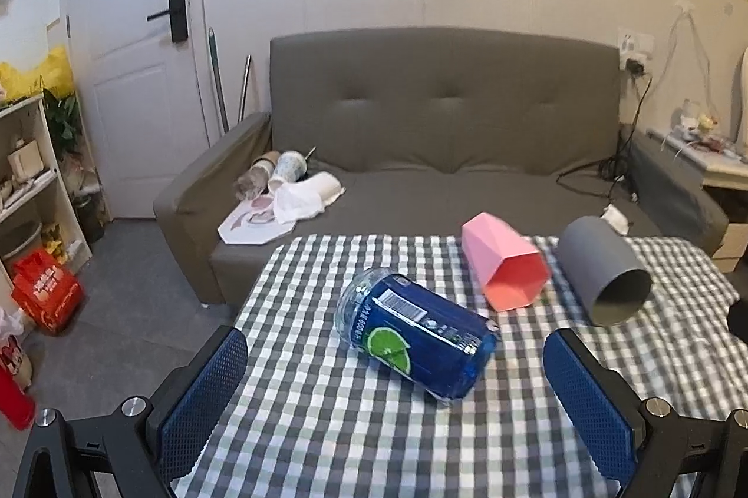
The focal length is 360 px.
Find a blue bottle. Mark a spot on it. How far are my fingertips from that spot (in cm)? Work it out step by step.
Where the fingertips would meet: at (394, 322), depth ≈ 13.1 cm
Blue bottle: at (432, 340), depth ≈ 22.4 cm
Ahead = object depth − fingertip depth = 22.4 − 13.1 = 9.3 cm
Right of the fingertips ≈ 2.4 cm
Down from the fingertips ≈ 3.8 cm
Total distance = √(ahead² + right² + down²) = √(9.3² + 2.4² + 3.8²) = 10.3 cm
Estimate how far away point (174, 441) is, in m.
0.060
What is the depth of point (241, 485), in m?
0.181
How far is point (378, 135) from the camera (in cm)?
109.5
